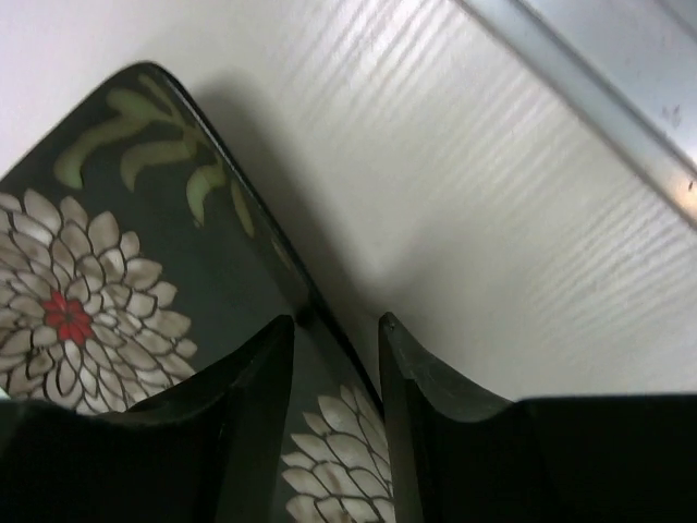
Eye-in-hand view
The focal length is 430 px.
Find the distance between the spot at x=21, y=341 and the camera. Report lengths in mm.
177 mm
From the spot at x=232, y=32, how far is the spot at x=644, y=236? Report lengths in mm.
139 mm
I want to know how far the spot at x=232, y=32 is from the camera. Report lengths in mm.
136 mm
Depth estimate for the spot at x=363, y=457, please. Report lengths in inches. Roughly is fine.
6 in
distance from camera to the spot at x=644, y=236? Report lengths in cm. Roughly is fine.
12 cm
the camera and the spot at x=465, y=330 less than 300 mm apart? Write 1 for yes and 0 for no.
1
